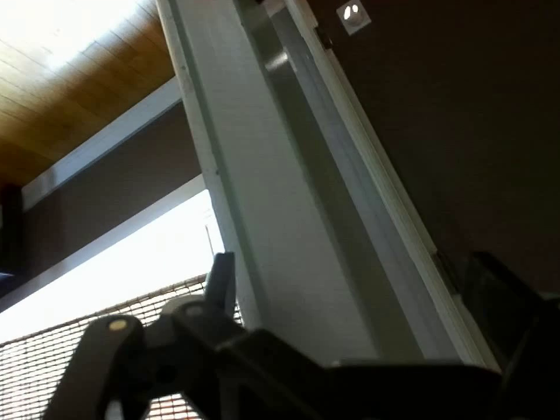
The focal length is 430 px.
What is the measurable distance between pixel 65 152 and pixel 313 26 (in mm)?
1175

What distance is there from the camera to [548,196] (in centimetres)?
83.6

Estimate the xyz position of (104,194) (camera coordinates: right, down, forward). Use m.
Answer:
(-0.712, -0.063, 1.725)

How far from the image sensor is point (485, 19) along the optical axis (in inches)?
39.12

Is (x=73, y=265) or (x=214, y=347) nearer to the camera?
(x=214, y=347)

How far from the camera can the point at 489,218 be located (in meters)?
0.875

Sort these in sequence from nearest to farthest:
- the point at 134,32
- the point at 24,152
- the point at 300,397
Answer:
the point at 300,397, the point at 134,32, the point at 24,152

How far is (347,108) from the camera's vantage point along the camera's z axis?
1.032 m

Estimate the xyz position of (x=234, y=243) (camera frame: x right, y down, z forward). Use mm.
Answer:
(-18, 14, 171)

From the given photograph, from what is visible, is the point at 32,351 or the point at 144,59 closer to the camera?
the point at 144,59

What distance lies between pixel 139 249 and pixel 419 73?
1212mm

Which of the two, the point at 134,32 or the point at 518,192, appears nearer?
the point at 518,192

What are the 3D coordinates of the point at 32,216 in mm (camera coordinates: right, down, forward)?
(-1134, 28, 1943)

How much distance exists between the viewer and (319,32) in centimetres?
115.9

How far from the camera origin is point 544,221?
82.8 cm

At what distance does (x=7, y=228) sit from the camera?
1895mm

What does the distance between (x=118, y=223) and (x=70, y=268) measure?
305 mm

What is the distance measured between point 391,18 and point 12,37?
3.469 ft

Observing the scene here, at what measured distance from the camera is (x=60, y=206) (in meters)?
1.853

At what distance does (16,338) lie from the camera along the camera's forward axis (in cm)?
202.7

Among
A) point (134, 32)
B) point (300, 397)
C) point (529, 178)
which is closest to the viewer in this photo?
point (300, 397)

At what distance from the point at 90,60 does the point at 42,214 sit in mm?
868

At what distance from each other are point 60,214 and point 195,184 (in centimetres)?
74.5
